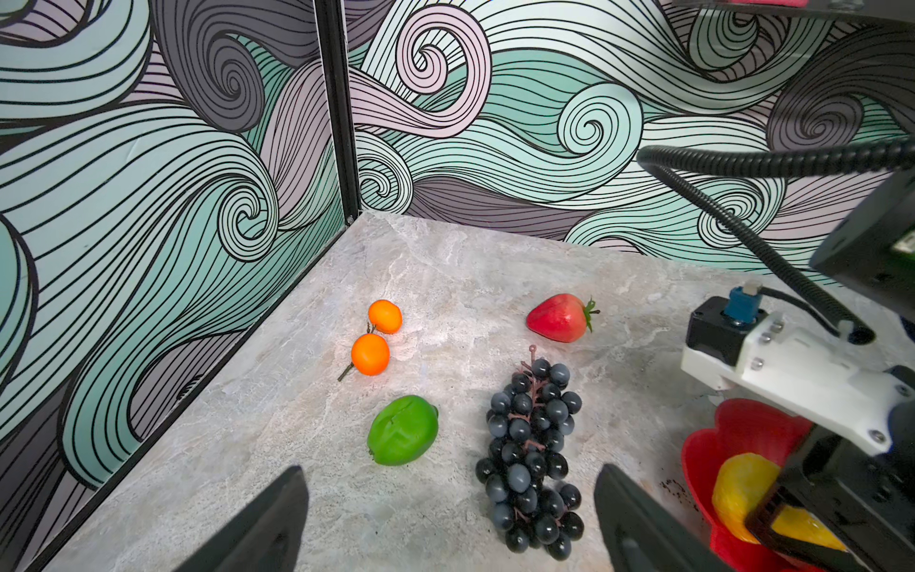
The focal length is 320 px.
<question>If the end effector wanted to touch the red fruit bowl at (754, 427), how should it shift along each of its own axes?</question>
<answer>Right by 283 mm, down by 152 mm, forward by 150 mm</answer>
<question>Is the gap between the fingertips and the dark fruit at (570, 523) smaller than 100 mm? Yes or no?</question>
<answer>No</answer>
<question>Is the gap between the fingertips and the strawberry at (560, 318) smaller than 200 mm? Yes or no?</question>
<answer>No</answer>
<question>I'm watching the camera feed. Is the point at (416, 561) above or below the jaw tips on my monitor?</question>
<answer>Below</answer>
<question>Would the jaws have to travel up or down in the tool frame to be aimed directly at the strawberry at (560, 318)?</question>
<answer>Down</answer>
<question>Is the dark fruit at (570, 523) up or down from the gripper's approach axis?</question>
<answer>Down</answer>
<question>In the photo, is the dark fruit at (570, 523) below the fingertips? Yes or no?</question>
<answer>Yes</answer>
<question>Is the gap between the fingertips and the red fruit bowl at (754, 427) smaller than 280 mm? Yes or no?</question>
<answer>No</answer>
